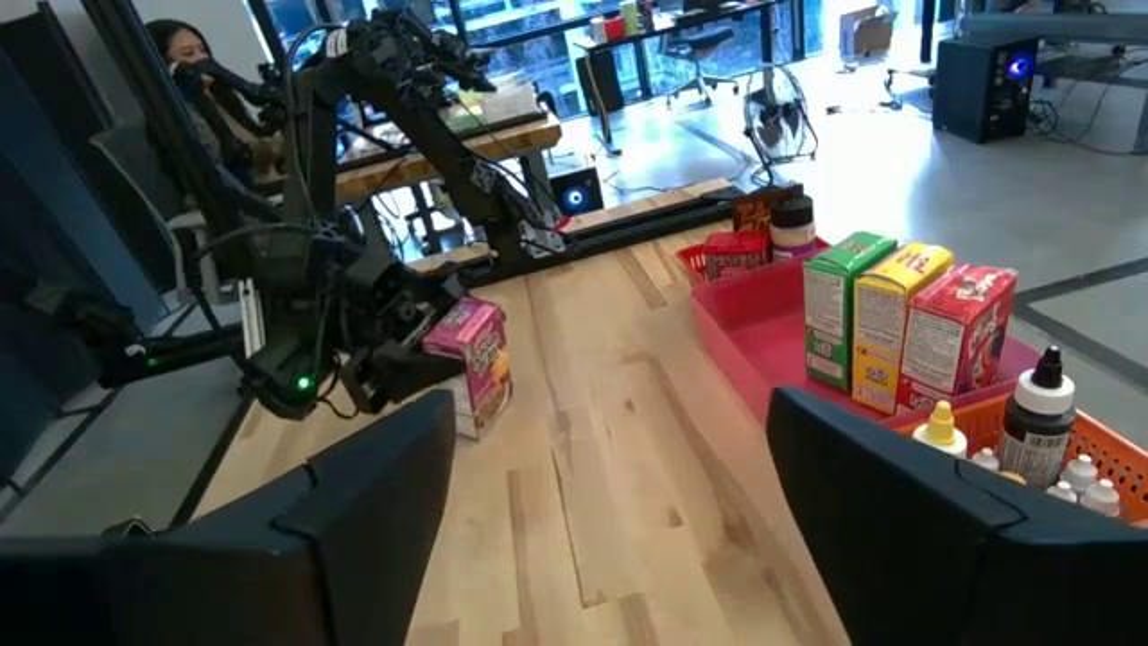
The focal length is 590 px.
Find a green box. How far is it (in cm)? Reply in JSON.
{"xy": [834, 268], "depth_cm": 47.0}
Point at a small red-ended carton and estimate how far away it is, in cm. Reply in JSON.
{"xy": [962, 307], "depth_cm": 39.0}
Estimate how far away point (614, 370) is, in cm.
63.1
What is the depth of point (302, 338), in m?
0.56
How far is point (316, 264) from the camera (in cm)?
55.0
